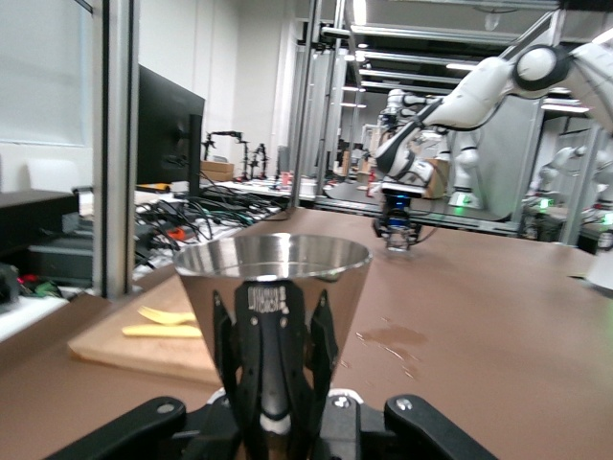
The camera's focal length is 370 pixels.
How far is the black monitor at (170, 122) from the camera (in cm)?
116.1
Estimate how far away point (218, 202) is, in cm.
142.1
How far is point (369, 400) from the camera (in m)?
0.380
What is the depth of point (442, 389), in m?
0.413
